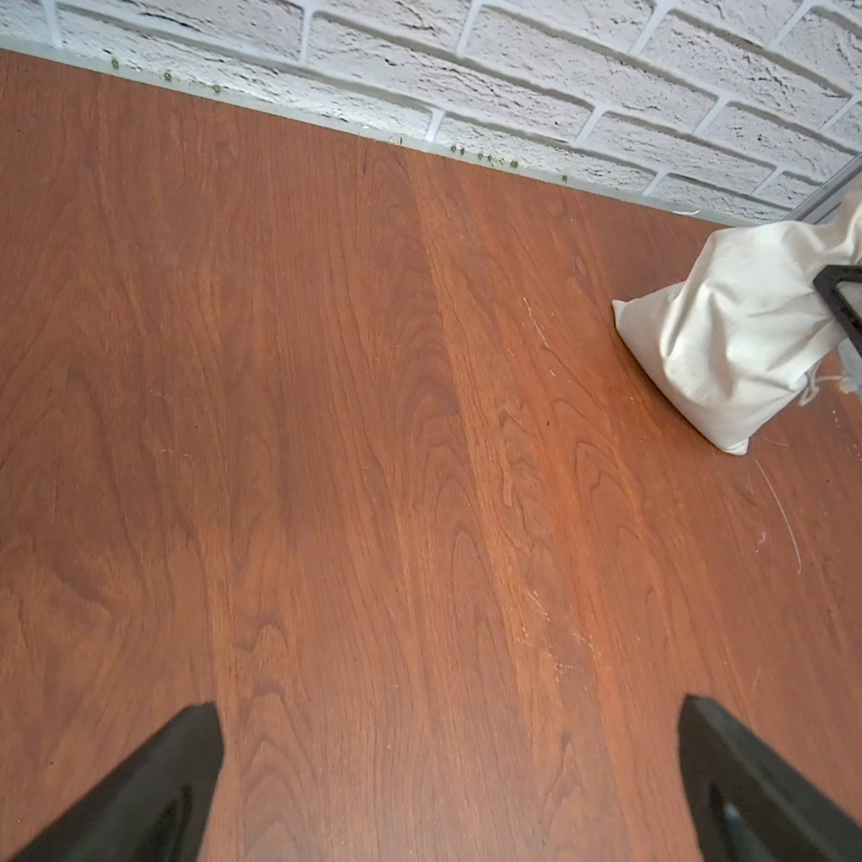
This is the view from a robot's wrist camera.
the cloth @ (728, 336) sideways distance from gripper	right 8.9 inches
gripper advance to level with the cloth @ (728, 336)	12.8 inches
